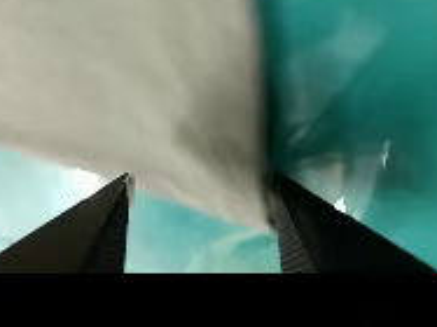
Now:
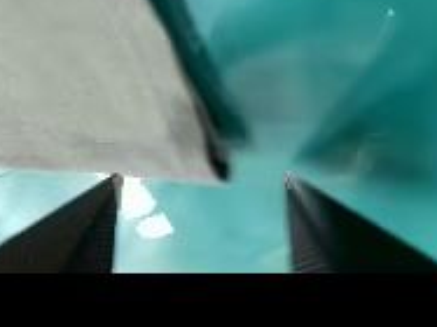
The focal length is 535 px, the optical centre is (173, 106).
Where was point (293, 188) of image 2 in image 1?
on the gripper
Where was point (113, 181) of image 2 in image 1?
on the gripper
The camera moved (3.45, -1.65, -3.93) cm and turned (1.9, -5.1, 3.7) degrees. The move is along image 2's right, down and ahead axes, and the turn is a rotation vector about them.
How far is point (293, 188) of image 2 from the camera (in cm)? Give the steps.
In image 1: it moves with the camera, so can't triangulate
Estimated depth ≈ 15.3 cm
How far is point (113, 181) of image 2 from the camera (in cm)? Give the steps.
In image 1: it moves with the camera, so can't triangulate
Estimated depth ≈ 16.0 cm
